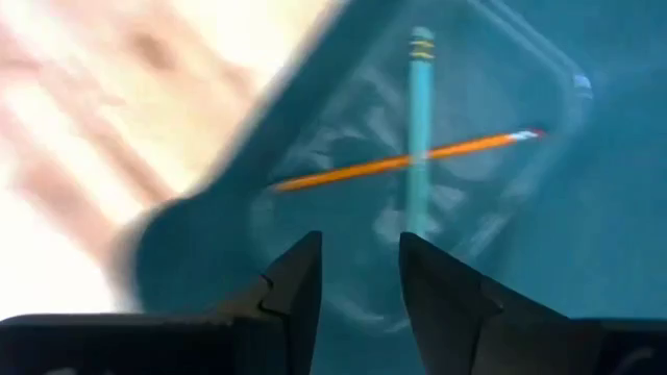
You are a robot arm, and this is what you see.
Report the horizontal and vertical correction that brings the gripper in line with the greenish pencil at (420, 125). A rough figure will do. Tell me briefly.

Roughly 0.05 m to the right and 0.02 m up.

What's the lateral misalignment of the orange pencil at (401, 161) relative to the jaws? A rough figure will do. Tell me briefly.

Best guess: 0.04 m to the right.

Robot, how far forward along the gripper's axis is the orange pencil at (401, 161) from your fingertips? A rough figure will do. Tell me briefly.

Close to 0.14 m.

